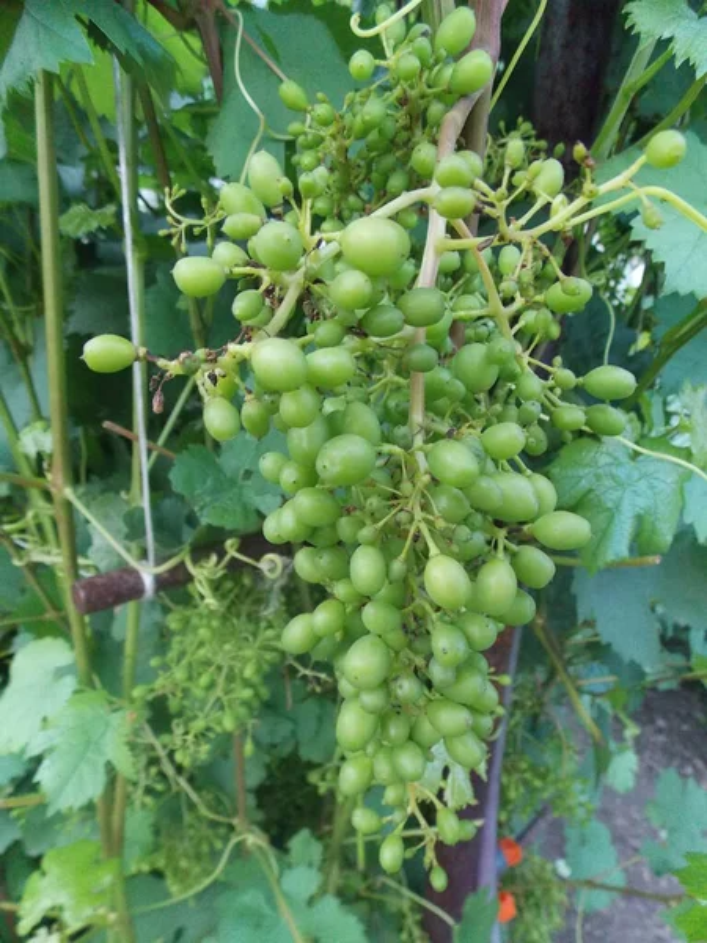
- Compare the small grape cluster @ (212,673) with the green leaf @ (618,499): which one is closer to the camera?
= green leaf
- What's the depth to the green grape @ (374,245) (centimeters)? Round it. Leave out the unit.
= 19
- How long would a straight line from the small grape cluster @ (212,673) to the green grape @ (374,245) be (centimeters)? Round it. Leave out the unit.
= 21
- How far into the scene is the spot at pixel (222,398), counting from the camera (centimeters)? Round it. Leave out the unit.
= 21
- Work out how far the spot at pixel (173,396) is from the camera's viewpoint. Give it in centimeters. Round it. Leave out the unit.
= 40
